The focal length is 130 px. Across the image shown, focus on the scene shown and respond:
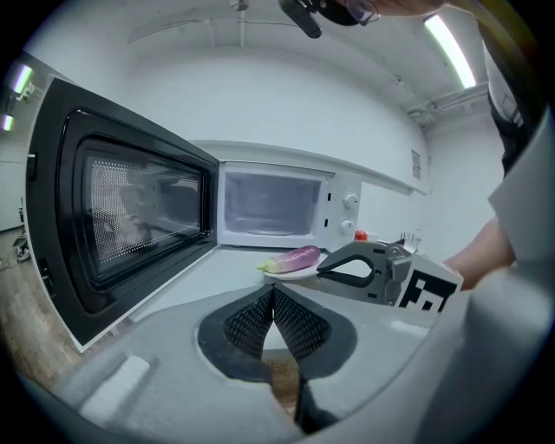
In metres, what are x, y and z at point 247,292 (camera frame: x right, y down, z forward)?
(-0.021, 0.053, 0.088)

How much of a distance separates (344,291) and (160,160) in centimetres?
34.8

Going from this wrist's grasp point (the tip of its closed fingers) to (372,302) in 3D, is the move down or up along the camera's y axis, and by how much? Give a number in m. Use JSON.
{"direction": "down", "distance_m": 0.064}

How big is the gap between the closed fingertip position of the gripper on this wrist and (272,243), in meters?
0.281

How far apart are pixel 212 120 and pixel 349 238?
5.302 ft

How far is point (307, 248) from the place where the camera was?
0.259 metres

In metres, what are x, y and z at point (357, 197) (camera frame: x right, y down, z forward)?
(0.242, -0.068, 0.348)

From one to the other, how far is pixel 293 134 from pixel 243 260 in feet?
4.721

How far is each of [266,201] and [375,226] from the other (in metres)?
2.046

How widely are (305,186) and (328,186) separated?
10.1 centimetres

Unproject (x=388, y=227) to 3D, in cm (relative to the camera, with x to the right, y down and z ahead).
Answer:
(195.6, 13.0, 187.6)

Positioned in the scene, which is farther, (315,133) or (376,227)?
(376,227)

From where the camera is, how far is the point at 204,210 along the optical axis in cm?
29.8

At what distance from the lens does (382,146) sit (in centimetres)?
150.9

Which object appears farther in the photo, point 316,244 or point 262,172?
point 316,244

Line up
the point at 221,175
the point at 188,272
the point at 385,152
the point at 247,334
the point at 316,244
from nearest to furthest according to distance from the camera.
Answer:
the point at 247,334 < the point at 188,272 < the point at 221,175 < the point at 316,244 < the point at 385,152

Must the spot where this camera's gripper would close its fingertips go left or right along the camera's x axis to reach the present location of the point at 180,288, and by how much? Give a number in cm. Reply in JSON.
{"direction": "left", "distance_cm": 17.3}

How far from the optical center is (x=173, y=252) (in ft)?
0.654

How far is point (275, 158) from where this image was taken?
4.615ft

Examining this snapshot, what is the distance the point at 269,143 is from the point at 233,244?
1245 millimetres

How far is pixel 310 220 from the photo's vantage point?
17.11 inches

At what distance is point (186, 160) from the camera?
0.200 meters

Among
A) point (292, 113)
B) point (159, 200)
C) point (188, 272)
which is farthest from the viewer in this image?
point (292, 113)

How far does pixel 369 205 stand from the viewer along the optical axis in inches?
68.25

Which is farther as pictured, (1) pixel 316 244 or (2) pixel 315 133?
(2) pixel 315 133

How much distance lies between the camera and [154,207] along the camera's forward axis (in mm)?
161

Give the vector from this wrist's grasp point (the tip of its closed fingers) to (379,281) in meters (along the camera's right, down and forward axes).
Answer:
(0.135, 0.031, 0.034)
